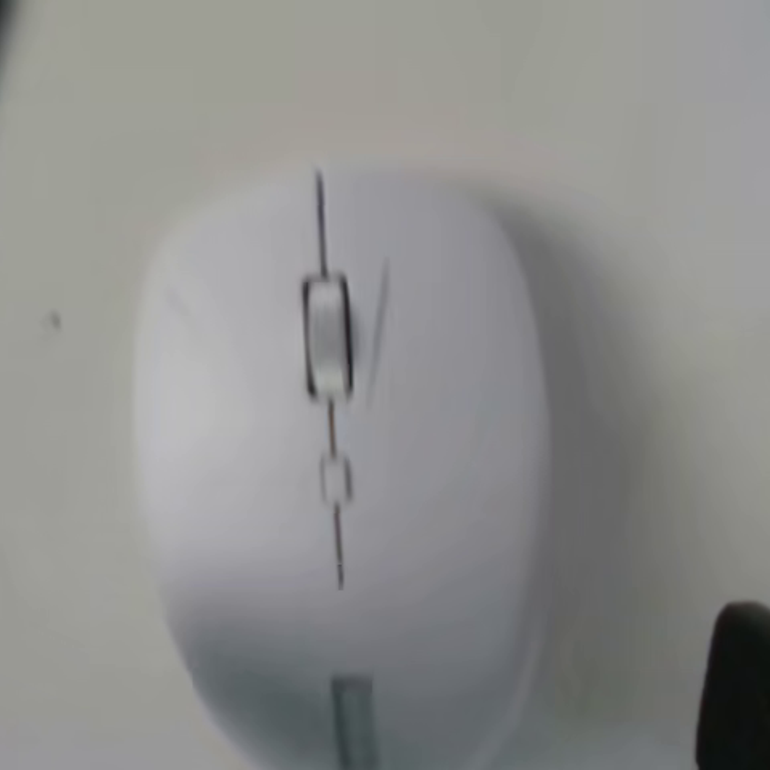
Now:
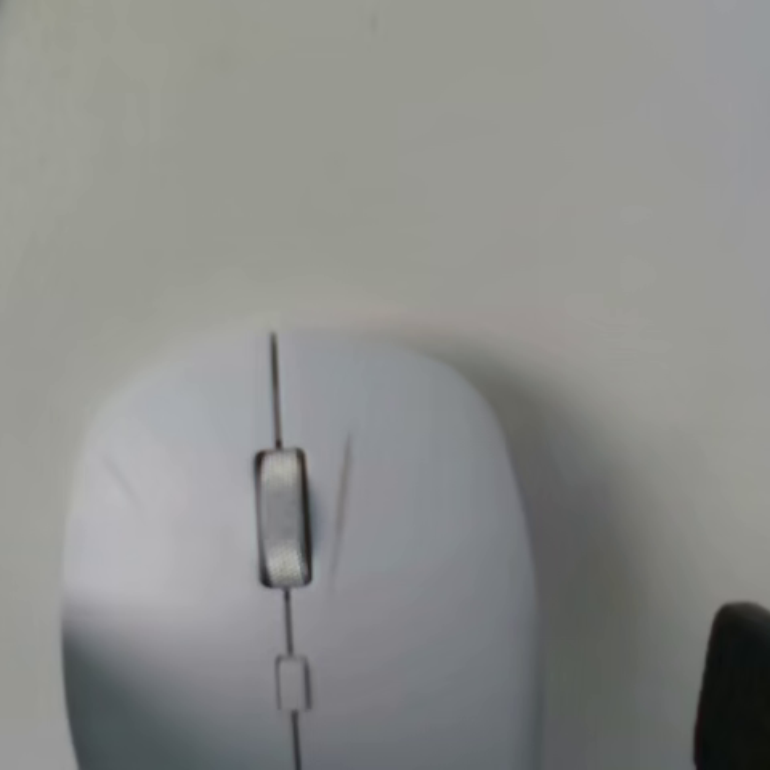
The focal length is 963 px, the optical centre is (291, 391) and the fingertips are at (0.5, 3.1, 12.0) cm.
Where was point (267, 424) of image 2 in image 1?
[313, 253]
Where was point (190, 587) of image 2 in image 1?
[241, 398]
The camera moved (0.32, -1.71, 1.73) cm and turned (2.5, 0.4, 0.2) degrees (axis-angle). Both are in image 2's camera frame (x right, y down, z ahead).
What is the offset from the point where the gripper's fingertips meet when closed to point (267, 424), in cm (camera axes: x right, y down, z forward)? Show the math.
In image 1: (313, 253)
Lens distortion: small
Without the rotation = (313, 253) rotated by (-2.5, -0.4, -0.2) degrees = (306, 296)
Shift in y = 296 - 424 = -128 px
Pixels from centre = 296 - 391 = -95 px
Depth = (focal length * move down - pixels from centre * move ahead) / shift = (963 * (-1.71) - (-95) * 1.73) / (-128) = (-1646.73 - (-164.35)) / (-128) = -1482.38 / (-128) = 11.6 cm
Right of the camera = (x - centre x) * depth / focal length = (267 - 291) * 11.6 / 963 = -0.3 cm
Down from the camera = (y - centre y) * depth / focal length = (424 - 391) * 11.6 / 963 = 0.4 cm
From the fingertips = (right, down, depth) - fingertips = (-0.3, 0.4, 11.6) - (0.5, 3.1, 12.0) = (-0.8, -2.7, -0.4) cm
Between the fingers? no
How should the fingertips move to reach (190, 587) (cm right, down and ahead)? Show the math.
In image 1: (241, 398)
Lens distortion: small
Without the rotation = (241, 398) rotated by (-2.5, -0.4, -0.2) degrees = (234, 440)
Shift in y = 440 - 587 = -147 px
Pixels from centre = 440 - 391 = 49 px
Depth = (focal length * move down - pixels from centre * move ahead) / shift = (963 * (-1.71) - 49 * 1.73) / (-147) = (-1646.73 - 84.77) / (-147) = -1731.5 / (-147) = 11.8 cm
Right of the camera = (x - centre x) * depth / focal length = (190 - 291) * 11.8 / 963 = -1.2 cm
Down from the camera = (y - centre y) * depth / focal length = (587 - 391) * 11.8 / 963 = 2.4 cm
From the fingertips = (right, down, depth) - fingertips = (-1.2, 2.4, 11.8) - (0.5, 3.1, 12.0) = (-1.7, -0.7, -0.2) cm
Between the fingers? yes
